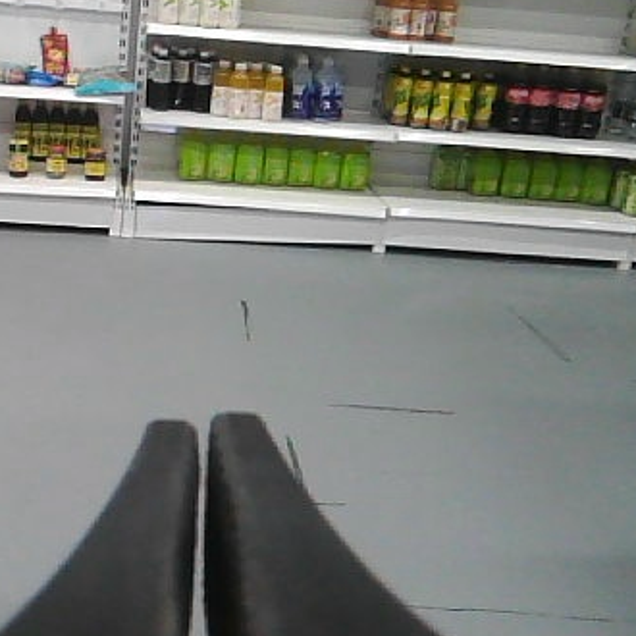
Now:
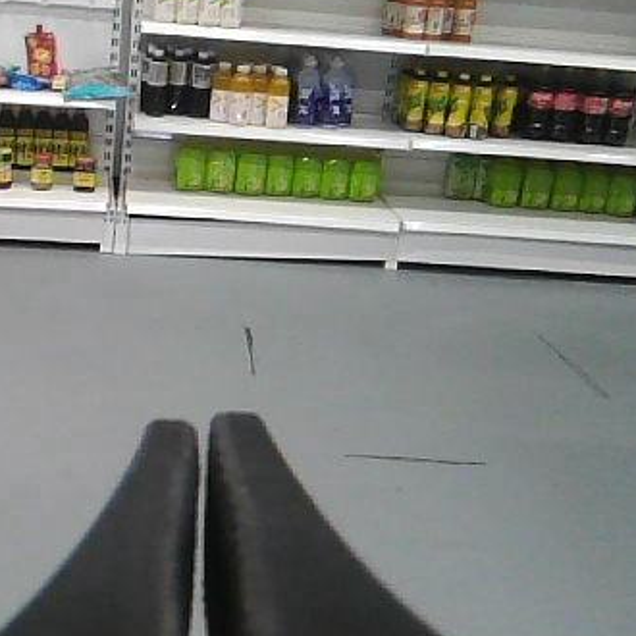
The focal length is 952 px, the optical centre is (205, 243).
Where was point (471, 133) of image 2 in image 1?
[452, 127]
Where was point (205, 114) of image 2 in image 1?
[206, 109]
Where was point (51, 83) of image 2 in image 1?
[64, 80]
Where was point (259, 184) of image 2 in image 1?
[256, 173]
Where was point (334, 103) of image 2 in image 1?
[325, 98]
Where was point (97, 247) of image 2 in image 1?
[107, 231]
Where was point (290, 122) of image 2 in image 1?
[284, 116]
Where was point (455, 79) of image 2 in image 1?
[438, 77]
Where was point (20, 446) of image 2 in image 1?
[38, 394]
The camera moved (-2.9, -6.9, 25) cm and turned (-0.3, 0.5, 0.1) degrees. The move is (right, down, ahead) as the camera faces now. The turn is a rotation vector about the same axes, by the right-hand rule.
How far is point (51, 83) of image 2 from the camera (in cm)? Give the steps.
Match in image 1: (64, 80)
Lens distortion: small
With the camera's turn undone = (64, 80) rotated by (0.3, -0.5, -0.1) degrees = (55, 75)
Disparity in y = 75 - 83 = -8 px, too small to triangulate
Depth ≈ 287.8 cm
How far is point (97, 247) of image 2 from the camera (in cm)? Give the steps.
Match in image 1: (107, 231)
Lens distortion: small
With the camera's turn undone = (107, 231) rotated by (0.3, -0.5, -0.1) degrees = (99, 226)
Disparity in y = 226 - 247 = -21 px
Pixels from centre = 226 - 243 = -17 px
Depth = (focal length * move down - pixels from centre * move ahead) / disparity = (952 * (-6.9) - (-17) * 25) / (-21) = (-6568.8 - (-425)) / (-21) = -6143.8 / (-21) = 292.6 cm
